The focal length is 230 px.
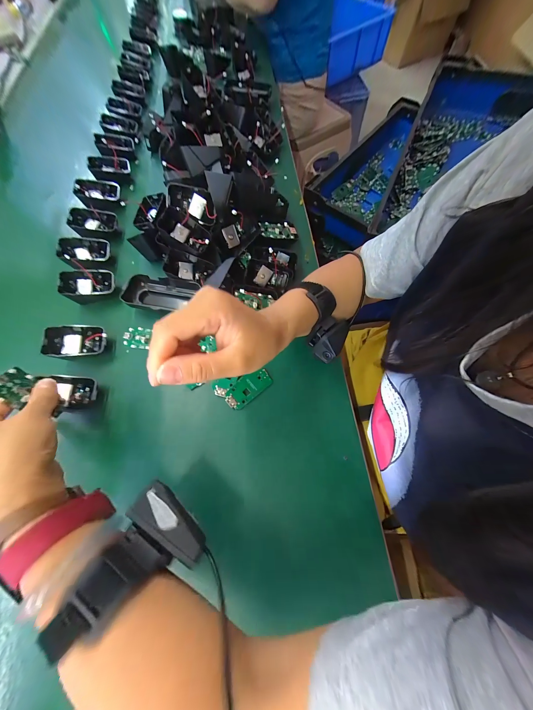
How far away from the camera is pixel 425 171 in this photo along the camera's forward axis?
55.2 centimetres

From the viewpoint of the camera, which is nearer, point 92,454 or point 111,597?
point 111,597

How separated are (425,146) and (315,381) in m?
0.679

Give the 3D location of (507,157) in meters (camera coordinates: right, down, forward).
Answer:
(0.170, -0.139, 0.159)

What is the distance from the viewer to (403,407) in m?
0.233

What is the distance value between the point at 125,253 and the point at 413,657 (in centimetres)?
54.1

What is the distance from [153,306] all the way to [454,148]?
0.840 meters

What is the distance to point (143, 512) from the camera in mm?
182

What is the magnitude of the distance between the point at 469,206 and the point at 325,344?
0.163 m

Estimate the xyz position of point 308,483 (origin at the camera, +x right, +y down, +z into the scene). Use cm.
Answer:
(6.0, 18.1, 31.8)

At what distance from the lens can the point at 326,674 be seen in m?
0.122

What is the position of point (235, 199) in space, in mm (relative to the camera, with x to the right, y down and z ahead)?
(-48, -237, 345)

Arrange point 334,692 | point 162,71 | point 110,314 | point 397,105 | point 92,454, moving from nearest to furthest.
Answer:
point 334,692, point 92,454, point 110,314, point 162,71, point 397,105

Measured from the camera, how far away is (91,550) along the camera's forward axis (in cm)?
15.6

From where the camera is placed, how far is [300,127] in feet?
2.924

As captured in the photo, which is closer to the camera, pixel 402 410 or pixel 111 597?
pixel 111 597

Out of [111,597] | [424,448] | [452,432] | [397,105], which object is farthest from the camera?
[397,105]

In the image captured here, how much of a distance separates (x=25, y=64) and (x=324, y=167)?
1442 millimetres

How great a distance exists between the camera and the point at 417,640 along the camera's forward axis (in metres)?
0.119

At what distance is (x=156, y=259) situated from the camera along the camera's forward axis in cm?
36.2

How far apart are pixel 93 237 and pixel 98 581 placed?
17.59 inches

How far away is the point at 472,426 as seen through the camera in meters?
0.163

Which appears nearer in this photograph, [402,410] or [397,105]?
[402,410]
